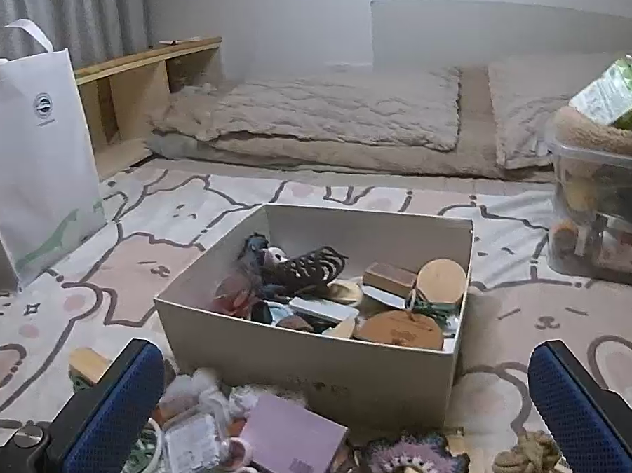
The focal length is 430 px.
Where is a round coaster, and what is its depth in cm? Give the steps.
Position in the image: (443, 279)
Edges: (417, 280), (466, 282)
Span in the image = √((466 - 417)² + (282 - 280)²) = 49 px
True span ≈ 6.6 cm
Distance = focal length · true span / span in the image = 430 · 6.6 / 49 = 57.9 cm
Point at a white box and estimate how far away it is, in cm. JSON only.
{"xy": [362, 384], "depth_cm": 36.9}
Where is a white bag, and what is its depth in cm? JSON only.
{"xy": [19, 137], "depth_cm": 55.1}
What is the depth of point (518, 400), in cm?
40.7
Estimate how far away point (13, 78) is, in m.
0.51
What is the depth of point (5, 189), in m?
0.54
